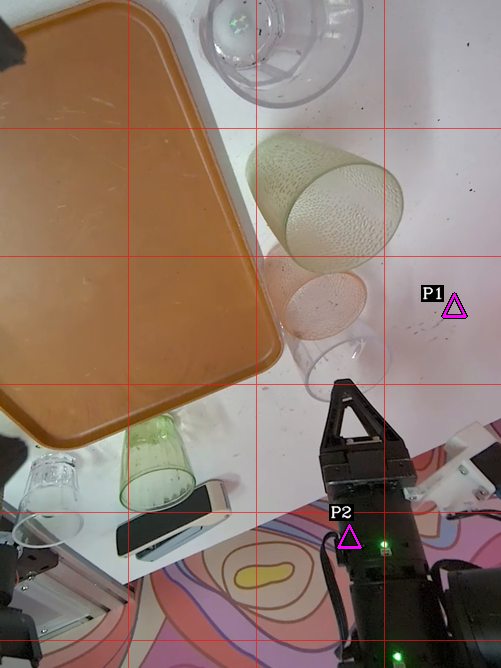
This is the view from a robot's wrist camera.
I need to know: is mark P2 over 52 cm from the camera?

No.

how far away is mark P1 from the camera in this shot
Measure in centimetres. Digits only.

52.0

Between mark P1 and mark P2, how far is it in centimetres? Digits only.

30.6

